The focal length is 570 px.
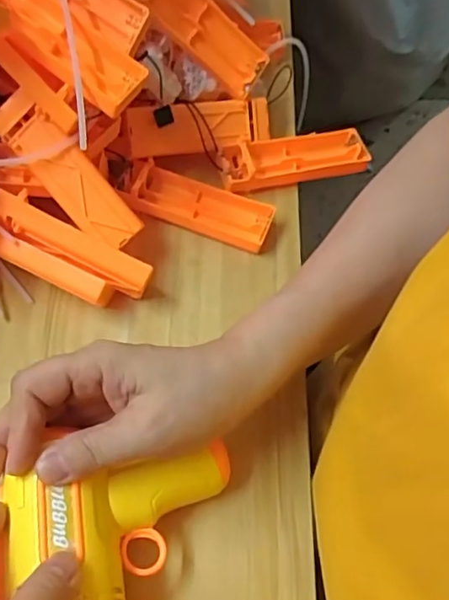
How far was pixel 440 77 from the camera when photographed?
160.3 cm

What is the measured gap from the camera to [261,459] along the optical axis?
33.2cm

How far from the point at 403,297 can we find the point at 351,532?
0.377 feet

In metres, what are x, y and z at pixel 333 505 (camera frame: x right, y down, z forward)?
(0.053, 0.104, 0.290)

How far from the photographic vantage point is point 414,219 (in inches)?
13.34

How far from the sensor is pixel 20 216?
35.1cm

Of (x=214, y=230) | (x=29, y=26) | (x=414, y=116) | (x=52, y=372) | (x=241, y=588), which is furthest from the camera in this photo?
(x=414, y=116)

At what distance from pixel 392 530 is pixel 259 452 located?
10.0cm

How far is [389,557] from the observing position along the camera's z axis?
250 millimetres

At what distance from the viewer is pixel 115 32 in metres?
0.351

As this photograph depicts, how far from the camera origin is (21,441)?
0.254 meters

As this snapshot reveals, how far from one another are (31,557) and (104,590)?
0.120ft

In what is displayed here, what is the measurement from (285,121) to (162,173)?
0.126 m

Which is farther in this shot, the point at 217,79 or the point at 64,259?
the point at 217,79

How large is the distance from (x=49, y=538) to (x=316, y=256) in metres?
0.210

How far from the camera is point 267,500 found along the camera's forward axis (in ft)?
1.061

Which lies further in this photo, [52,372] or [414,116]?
[414,116]

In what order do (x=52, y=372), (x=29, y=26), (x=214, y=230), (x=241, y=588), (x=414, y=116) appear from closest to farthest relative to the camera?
(x=52, y=372) < (x=241, y=588) < (x=29, y=26) < (x=214, y=230) < (x=414, y=116)

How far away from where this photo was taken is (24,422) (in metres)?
0.253

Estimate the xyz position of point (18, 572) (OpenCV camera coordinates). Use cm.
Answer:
(-9.3, 12.4, 23.7)

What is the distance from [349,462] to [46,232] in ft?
0.724

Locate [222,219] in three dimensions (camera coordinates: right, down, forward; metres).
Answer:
(-0.004, -0.053, 0.418)

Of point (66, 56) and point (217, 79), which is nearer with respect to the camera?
point (66, 56)
